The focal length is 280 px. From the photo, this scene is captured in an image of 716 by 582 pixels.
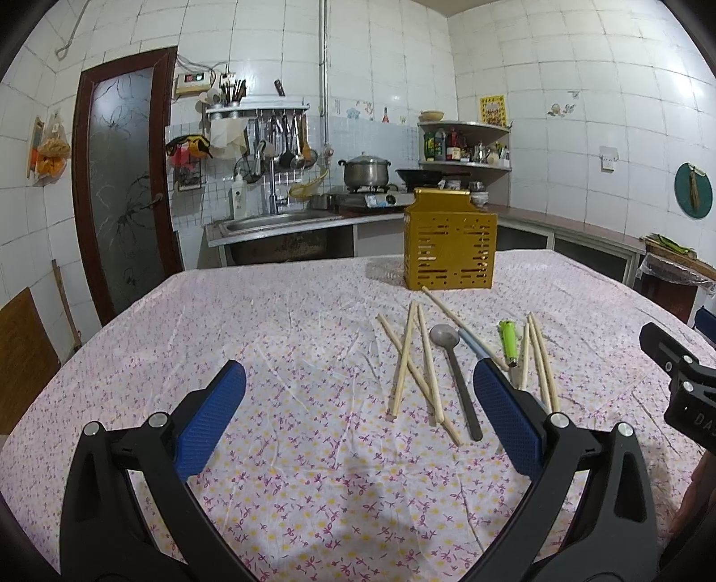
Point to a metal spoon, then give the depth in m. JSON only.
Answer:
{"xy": [457, 372], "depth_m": 0.251}

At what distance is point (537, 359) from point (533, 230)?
1.358 metres

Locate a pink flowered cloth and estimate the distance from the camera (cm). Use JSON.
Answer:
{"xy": [287, 340], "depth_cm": 31.8}

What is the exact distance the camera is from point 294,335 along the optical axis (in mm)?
330

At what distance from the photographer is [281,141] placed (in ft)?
4.412

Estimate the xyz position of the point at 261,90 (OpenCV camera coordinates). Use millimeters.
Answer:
(-556, -1130, 1239)

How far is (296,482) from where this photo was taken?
148 mm

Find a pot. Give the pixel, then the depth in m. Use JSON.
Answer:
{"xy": [365, 173], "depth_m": 1.354}

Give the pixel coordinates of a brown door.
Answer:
[123, 179]

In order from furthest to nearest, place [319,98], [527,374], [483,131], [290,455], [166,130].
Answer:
[483,131], [319,98], [166,130], [527,374], [290,455]

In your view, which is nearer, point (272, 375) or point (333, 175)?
point (272, 375)

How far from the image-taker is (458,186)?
2021 millimetres

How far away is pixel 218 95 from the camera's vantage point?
41.27 inches

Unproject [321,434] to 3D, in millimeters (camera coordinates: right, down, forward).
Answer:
(-28, 116, 191)

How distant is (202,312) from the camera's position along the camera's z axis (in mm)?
383

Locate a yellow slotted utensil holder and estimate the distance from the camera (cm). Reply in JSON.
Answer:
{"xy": [450, 244], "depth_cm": 42.5}

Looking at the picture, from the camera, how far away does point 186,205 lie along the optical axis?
4.136 feet

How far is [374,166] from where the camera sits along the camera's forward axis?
1.349 m

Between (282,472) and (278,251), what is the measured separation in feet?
3.408

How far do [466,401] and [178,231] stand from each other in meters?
1.571

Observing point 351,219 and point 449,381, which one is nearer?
point 449,381

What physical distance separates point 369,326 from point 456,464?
0.682 ft

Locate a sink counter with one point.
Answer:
[278,222]
